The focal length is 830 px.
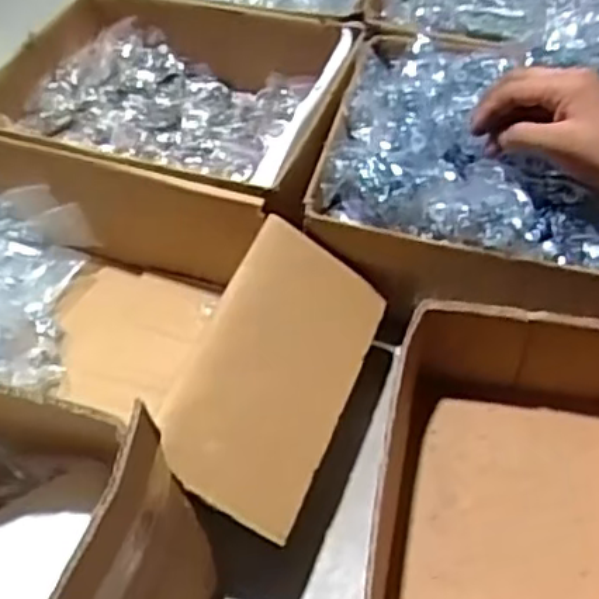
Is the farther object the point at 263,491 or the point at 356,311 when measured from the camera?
the point at 356,311

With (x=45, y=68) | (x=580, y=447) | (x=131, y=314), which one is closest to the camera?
(x=580, y=447)

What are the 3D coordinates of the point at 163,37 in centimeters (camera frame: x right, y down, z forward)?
(-14.5, -28.1, 89.9)

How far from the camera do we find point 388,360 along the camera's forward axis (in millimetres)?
705

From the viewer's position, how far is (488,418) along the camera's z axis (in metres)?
0.633

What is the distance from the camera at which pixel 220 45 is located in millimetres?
873

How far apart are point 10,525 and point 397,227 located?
349 mm

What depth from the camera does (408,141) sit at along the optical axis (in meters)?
0.690

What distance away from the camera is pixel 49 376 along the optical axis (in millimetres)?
697

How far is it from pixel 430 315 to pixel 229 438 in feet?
0.545

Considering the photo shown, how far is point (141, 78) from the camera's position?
88.7 centimetres

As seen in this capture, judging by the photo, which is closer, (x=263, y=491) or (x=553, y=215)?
(x=263, y=491)

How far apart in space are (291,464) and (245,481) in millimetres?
36

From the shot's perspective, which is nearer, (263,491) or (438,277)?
(263,491)

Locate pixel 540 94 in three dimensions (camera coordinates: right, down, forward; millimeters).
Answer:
(179, -152, 610)

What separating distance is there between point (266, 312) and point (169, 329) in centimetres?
16.3

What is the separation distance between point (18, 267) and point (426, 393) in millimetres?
378

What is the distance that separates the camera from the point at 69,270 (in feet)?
2.535

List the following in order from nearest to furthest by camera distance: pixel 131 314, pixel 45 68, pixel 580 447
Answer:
pixel 580 447
pixel 131 314
pixel 45 68

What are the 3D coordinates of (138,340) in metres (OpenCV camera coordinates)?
(-0.142, 0.037, 0.749)

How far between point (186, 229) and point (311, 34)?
0.894 ft

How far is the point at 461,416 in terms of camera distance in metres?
0.633

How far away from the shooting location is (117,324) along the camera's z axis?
75.6 centimetres
